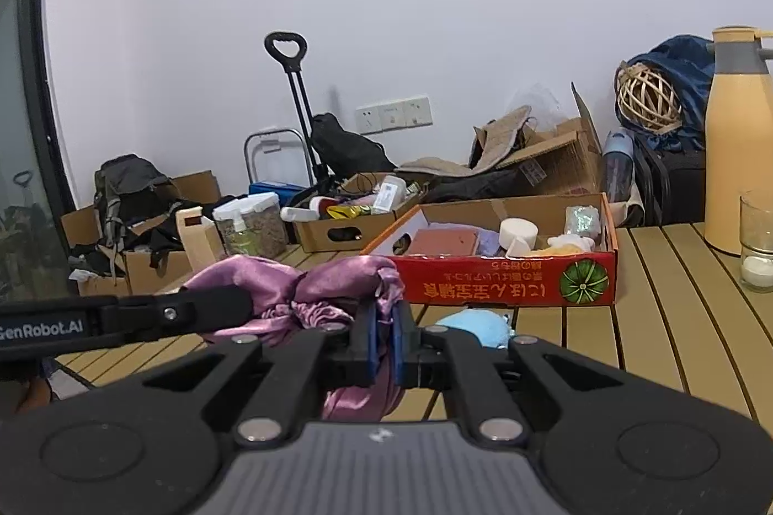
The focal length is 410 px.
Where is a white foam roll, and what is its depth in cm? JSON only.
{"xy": [514, 229], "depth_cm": 60.2}
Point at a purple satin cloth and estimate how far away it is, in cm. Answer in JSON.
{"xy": [364, 276], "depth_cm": 14.2}
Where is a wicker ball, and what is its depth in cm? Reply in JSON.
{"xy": [646, 97], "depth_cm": 84.1}
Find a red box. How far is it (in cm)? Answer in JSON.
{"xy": [471, 278], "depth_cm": 47.7}
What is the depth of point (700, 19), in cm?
82.0
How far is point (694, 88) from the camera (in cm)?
73.4
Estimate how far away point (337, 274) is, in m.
0.14
